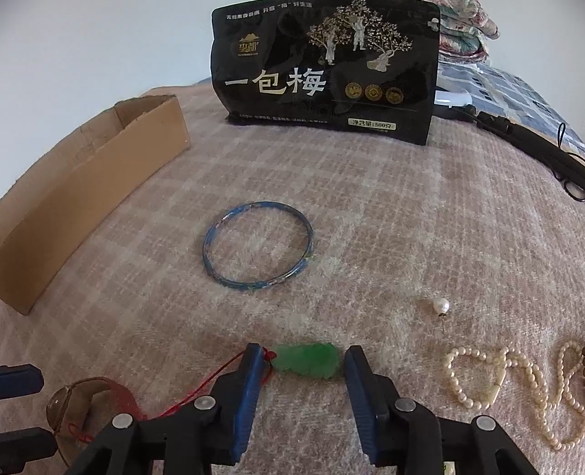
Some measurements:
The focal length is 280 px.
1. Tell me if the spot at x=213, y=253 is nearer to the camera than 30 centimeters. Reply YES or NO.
YES.
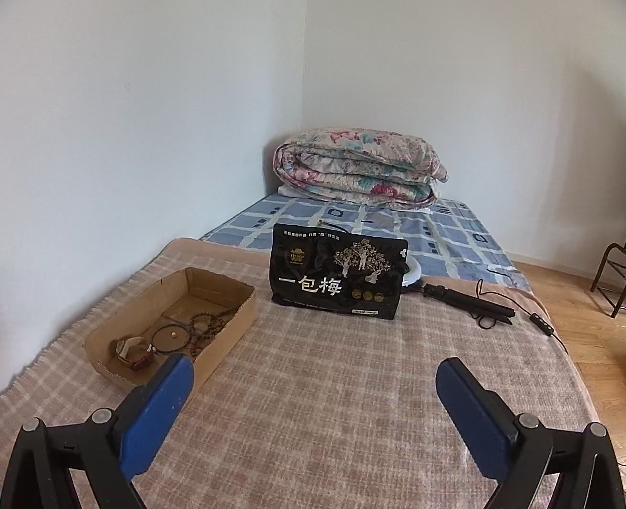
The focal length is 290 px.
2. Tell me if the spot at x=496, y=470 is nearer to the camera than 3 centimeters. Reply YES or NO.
NO.
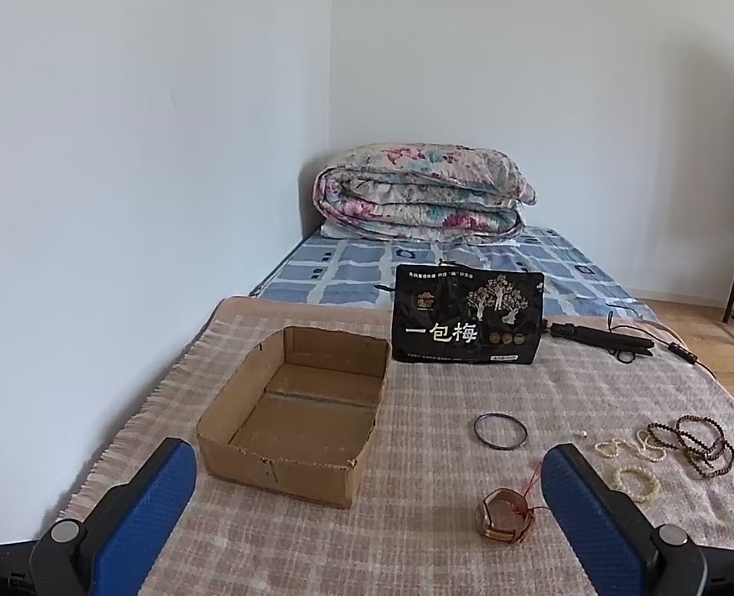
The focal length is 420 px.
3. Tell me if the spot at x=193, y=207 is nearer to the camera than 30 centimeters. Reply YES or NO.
NO.
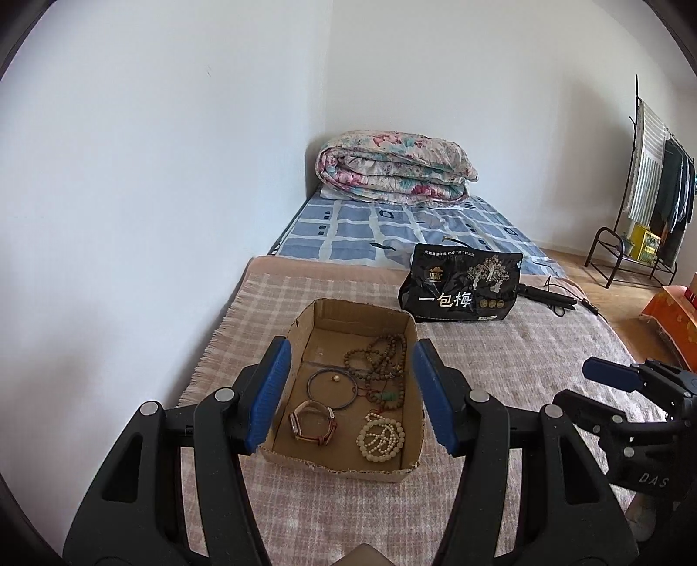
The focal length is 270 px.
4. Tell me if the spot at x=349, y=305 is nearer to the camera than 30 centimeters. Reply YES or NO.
NO.
